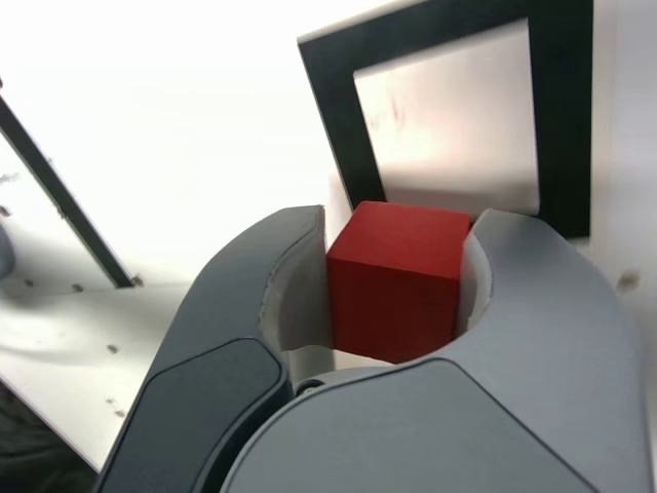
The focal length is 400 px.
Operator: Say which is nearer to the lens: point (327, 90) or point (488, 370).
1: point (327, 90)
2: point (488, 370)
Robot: 2
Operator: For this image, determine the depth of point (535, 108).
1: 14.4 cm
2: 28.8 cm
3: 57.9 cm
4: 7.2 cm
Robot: 1
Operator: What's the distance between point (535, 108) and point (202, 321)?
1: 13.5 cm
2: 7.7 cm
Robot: 1
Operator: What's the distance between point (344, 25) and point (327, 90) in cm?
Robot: 2.5 cm
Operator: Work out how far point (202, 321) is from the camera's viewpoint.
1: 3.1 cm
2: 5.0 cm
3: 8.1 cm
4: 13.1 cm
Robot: 3
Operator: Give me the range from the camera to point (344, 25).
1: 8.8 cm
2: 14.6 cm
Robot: 2
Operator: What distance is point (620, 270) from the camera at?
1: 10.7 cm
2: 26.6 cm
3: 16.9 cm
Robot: 3
